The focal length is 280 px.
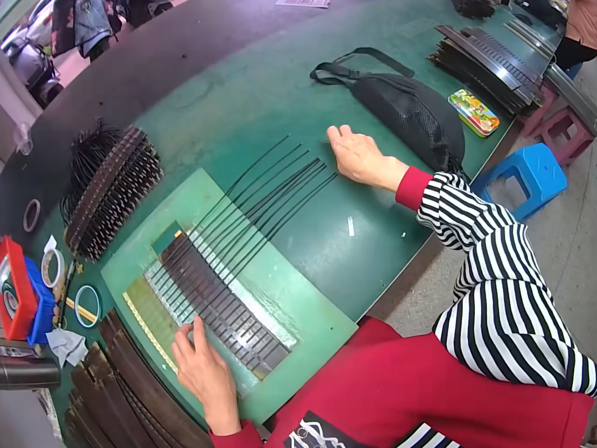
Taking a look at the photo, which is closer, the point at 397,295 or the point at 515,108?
the point at 515,108

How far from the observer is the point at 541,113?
113.1 cm

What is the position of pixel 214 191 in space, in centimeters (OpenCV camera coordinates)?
(-15.3, -5.7, 47.8)

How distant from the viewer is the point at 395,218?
452 mm

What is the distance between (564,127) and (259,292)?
7.687ft

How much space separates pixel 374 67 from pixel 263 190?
0.414m

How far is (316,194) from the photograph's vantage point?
0.472 meters

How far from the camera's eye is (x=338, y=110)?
530 mm

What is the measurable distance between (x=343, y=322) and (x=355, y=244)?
0.420 feet

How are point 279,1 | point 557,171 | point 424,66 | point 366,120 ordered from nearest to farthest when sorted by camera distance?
point 366,120 < point 424,66 < point 279,1 < point 557,171

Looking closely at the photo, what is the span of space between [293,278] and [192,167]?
286mm

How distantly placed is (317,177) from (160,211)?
0.299m

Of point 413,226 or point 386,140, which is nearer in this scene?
point 413,226

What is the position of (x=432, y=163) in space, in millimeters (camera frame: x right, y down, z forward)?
(248, -115, 462)

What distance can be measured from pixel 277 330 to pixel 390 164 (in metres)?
0.303

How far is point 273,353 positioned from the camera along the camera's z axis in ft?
1.255

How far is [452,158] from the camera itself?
17.50 inches

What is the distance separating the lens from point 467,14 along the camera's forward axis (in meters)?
0.677

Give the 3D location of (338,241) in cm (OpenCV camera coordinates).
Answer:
(6.5, 2.9, 44.2)

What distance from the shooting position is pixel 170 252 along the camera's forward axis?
0.440 m

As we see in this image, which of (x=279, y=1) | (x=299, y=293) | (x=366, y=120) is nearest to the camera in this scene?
(x=299, y=293)

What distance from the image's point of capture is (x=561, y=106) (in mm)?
968

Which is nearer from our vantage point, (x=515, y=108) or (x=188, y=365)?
(x=188, y=365)
